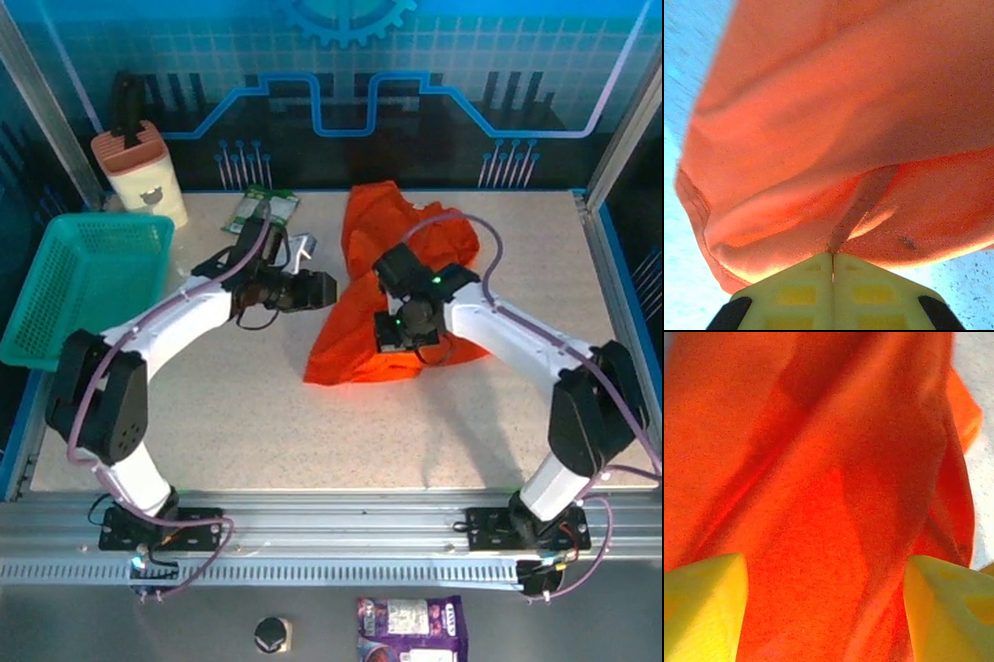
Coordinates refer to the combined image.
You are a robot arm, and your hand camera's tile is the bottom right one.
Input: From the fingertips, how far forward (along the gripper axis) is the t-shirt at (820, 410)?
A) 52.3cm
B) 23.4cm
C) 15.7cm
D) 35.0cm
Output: C
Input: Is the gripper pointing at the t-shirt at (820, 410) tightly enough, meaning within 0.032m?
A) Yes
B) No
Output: A
